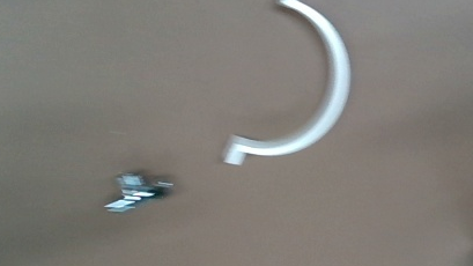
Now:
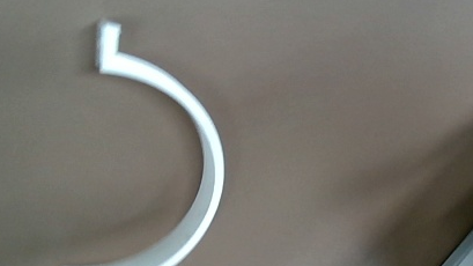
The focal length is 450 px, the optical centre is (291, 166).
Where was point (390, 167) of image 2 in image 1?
[468, 118]
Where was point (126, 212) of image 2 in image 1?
[278, 105]
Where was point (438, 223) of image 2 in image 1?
out of view
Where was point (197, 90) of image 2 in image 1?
[334, 31]
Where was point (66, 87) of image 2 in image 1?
[260, 16]
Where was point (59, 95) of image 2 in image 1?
[256, 21]
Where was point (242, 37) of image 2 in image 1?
[368, 0]
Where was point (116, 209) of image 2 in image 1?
[273, 102]
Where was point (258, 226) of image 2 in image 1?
[361, 139]
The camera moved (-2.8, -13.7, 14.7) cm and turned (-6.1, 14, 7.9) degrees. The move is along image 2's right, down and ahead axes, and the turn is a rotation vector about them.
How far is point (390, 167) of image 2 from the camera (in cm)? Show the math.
Same point in image 1: (468, 118)
Lens distortion: small
With the camera's turn undone = (468, 118) rotated by (6.1, -14, -7.9) degrees = (341, 57)
Disparity in y = 57 − 167 = -110 px
Pixels from centre = 57 − 166 = -109 px
Depth = (focal length × move down − pixels from centre × move ahead) / disparity = (450 × (-13.7) − (-109) × 14.7) / (-110) = (-6165 − (-1602.3)) / (-110) = -4562.7 / (-110) = 41.5 cm
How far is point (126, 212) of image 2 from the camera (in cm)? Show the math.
Same point in image 1: (278, 105)
Lens distortion: small
With the camera's turn undone = (278, 105) rotated by (6.1, -14, -7.9) degrees = (151, 62)
Disparity in y = 62 − 212 = -150 px
Pixels from centre = 62 − 166 = -104 px
Depth = (focal length × move down − pixels from centre × move ahead) / disparity = (450 × (-13.7) − (-104) × 14.7) / (-150) = (-6165 − (-1528.8)) / (-150) = -4636.2 / (-150) = 30.9 cm
